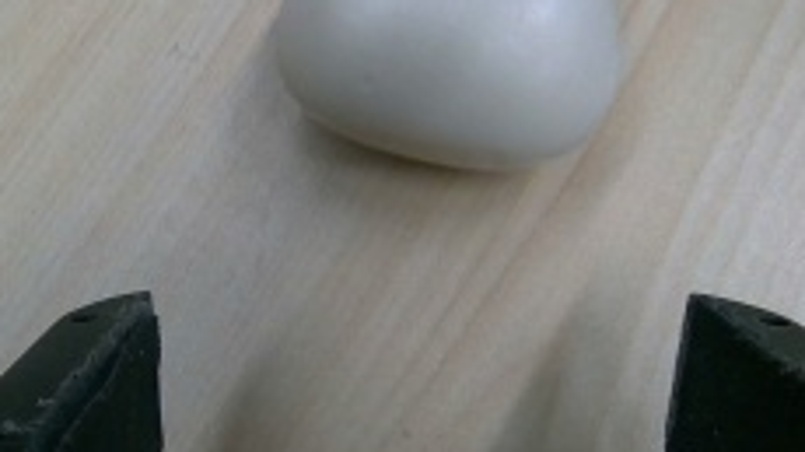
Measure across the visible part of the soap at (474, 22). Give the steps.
Real span: about 5.1 cm
Endpoints: (274, 22), (617, 22)
Span in the image = 617 - 274 = 343 px
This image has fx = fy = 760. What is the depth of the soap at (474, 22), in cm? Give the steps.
Depth = focal length * real span / span in the image = 760 * 5.1 / 343 = 11.3 cm
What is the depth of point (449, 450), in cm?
12.2
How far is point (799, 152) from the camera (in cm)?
13.0
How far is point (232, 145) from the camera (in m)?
0.133
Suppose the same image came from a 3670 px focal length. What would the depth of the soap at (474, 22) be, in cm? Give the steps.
Depth = focal length * real span / span in the image = 3670 * 5.1 / 343 = 54.6 cm
